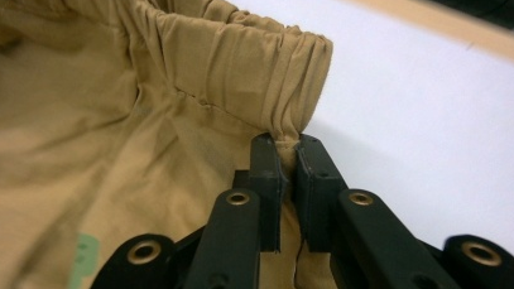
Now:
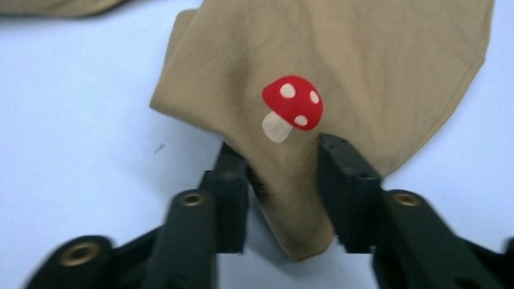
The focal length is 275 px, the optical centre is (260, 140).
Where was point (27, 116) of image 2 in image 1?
out of view
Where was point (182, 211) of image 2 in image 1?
on the gripper
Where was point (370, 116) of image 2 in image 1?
out of view
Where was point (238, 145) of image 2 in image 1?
moved
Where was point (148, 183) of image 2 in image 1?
out of view
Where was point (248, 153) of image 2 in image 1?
moved
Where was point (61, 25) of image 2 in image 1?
out of view
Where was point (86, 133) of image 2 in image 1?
out of view
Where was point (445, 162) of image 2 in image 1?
out of view
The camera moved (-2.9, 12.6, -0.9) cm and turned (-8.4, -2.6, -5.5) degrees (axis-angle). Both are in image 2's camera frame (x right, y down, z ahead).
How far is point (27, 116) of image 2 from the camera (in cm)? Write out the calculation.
In image 1: out of view, so can't triangulate
Depth ≈ 12.4 cm
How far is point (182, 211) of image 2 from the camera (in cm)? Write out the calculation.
In image 1: it moves with the camera, so can't triangulate
Depth ≈ 6.5 cm
